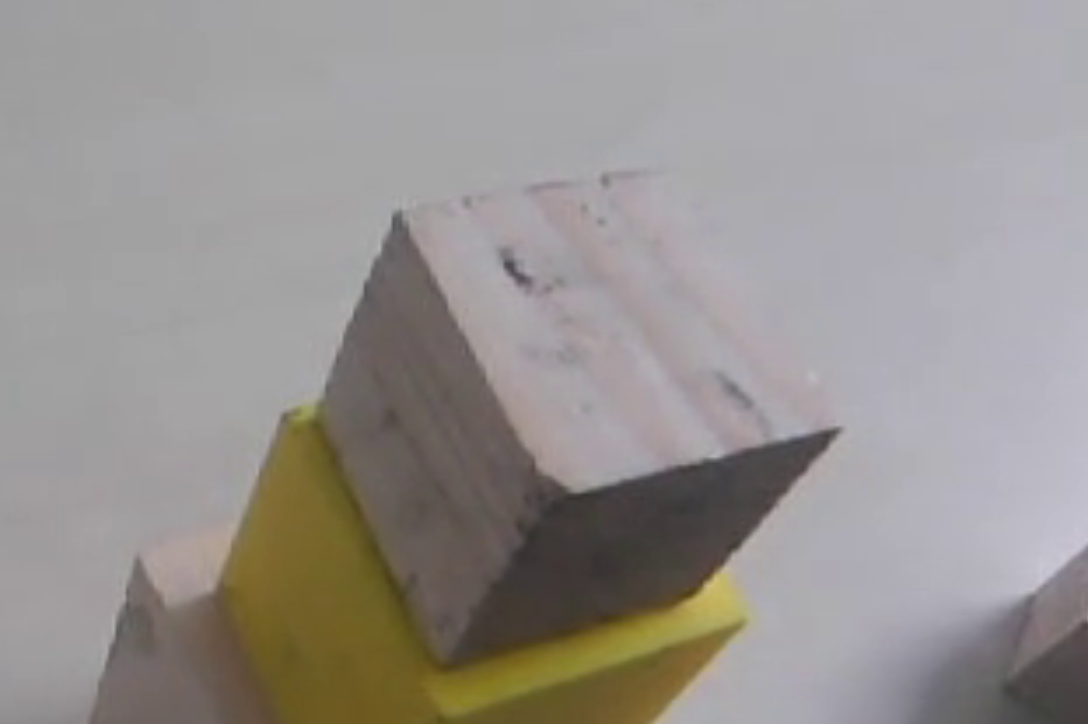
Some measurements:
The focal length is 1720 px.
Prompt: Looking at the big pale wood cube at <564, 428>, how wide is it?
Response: Around 6 cm, I'd say.

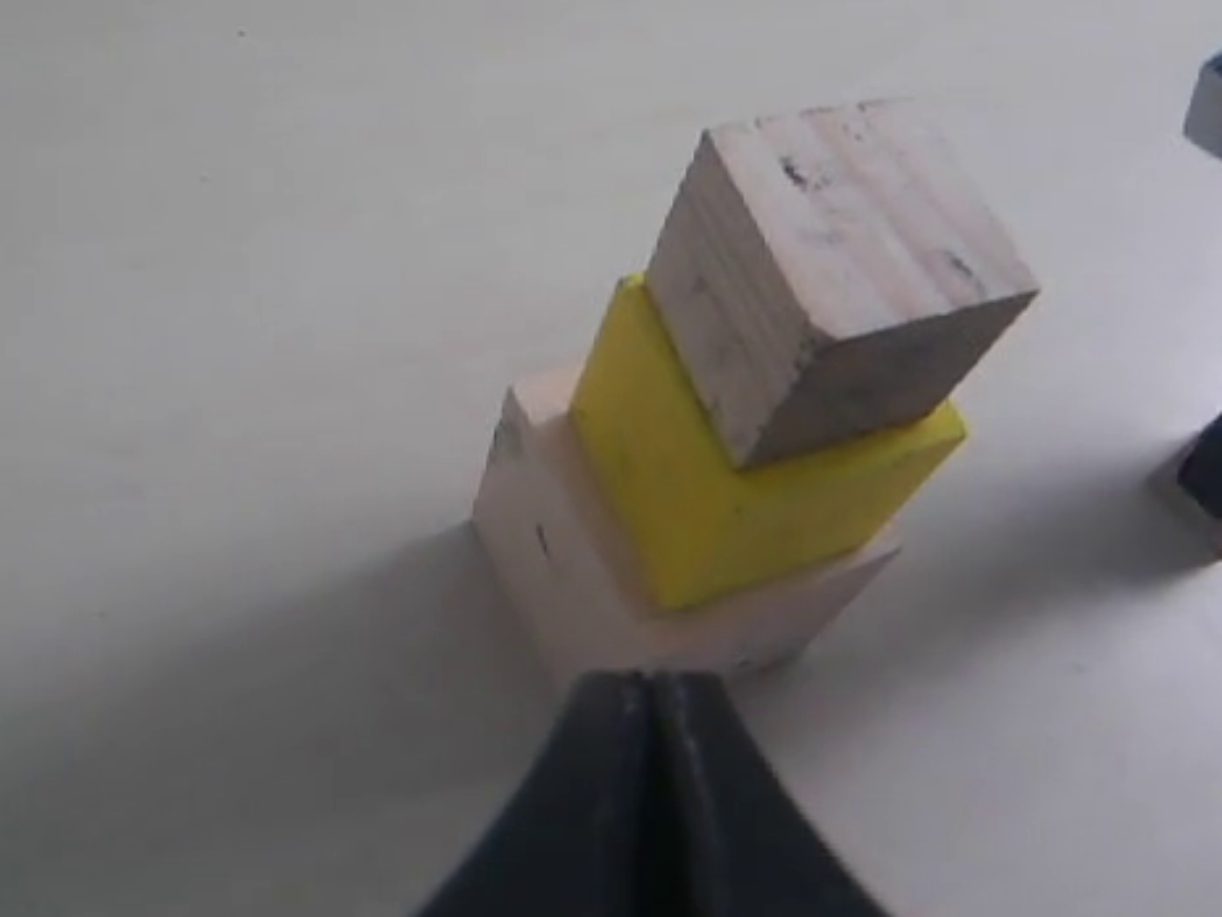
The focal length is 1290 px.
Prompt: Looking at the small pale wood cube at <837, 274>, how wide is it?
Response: Around 7 cm, I'd say.

